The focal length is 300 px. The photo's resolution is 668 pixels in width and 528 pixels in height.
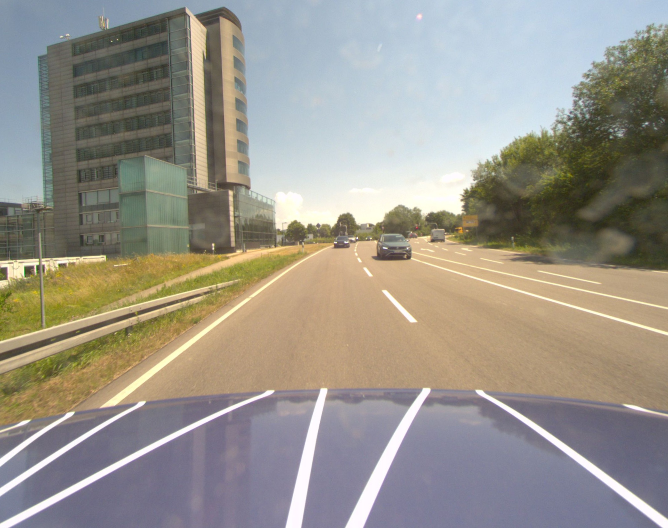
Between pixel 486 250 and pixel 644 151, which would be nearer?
pixel 644 151

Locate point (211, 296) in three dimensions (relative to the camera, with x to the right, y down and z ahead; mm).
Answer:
(-3015, 781, 7411)

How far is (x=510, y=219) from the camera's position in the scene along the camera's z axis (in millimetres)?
39498

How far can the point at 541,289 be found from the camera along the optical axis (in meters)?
8.89

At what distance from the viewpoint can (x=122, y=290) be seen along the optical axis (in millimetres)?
18766

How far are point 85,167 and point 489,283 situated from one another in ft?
200

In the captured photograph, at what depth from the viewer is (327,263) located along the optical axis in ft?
58.6

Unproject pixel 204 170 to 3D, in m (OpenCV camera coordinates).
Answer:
(-20.01, -14.41, 44.81)

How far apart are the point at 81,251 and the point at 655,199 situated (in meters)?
67.6

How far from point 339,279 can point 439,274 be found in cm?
411

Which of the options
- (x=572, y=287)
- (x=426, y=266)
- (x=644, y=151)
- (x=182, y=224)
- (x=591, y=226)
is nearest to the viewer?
(x=572, y=287)

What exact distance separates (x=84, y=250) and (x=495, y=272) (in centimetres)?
5926

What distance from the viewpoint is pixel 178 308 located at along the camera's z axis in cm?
611

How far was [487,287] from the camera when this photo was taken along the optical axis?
944 cm

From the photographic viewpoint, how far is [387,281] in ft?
36.2

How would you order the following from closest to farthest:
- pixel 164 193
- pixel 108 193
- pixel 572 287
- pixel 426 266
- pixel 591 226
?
1. pixel 572 287
2. pixel 426 266
3. pixel 591 226
4. pixel 164 193
5. pixel 108 193

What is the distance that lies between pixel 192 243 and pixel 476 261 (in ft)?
123

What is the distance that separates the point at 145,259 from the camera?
25.7 m

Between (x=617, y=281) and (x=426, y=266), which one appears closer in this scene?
(x=617, y=281)

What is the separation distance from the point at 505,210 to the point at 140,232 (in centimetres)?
4210

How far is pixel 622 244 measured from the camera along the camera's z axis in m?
19.0

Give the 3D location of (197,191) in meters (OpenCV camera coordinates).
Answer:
(-20.55, -10.84, 43.74)

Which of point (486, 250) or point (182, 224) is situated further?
point (182, 224)
